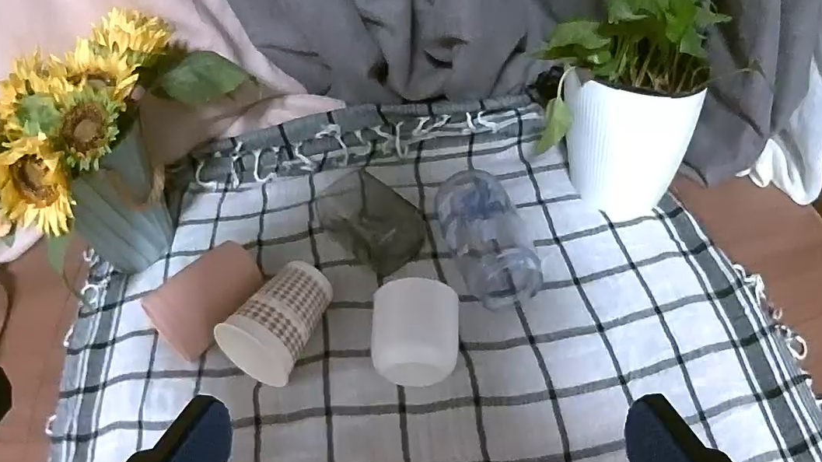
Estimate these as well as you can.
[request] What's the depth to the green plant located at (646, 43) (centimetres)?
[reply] 37.9
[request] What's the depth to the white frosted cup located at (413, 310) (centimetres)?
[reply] 34.7
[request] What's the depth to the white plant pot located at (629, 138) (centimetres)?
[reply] 38.6
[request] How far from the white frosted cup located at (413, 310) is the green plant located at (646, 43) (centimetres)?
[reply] 32.1
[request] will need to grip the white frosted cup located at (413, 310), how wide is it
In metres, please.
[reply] 0.063
